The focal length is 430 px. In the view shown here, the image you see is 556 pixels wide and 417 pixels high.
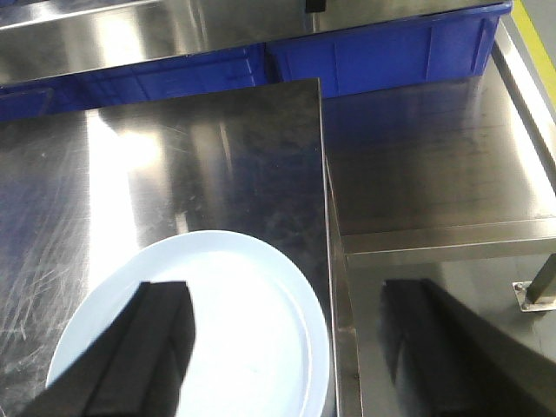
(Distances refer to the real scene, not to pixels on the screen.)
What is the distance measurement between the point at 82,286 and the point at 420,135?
2.483 feet

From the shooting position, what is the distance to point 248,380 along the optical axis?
0.274 m

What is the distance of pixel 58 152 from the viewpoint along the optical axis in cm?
44.4

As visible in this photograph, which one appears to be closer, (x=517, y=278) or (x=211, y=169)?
(x=211, y=169)

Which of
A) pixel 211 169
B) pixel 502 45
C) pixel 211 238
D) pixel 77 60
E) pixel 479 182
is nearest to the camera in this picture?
pixel 211 238

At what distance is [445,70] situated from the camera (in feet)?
3.199

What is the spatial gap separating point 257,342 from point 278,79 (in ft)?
2.578

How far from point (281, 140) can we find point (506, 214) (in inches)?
21.42

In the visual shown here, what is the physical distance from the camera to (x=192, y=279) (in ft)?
1.059

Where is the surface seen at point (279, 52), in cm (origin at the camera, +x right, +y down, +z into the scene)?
(0.1, -29.9, 93.2)

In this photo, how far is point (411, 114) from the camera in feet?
3.141

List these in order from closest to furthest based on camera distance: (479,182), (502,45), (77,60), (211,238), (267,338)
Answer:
1. (267,338)
2. (211,238)
3. (77,60)
4. (479,182)
5. (502,45)

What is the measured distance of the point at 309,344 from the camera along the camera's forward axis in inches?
10.60

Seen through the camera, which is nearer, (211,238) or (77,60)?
(211,238)

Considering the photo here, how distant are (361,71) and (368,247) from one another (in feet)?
1.396

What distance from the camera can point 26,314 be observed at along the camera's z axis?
1.094ft

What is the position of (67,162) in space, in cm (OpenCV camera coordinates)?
(-21.0, -2.9, 43.2)

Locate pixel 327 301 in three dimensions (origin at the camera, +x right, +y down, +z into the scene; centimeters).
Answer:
(3.3, 7.5, 29.5)

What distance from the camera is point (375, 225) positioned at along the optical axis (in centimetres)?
79.9

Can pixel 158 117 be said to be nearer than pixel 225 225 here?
No

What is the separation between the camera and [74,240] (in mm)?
371

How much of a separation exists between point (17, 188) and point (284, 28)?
11.77 inches

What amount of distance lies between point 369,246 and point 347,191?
141mm
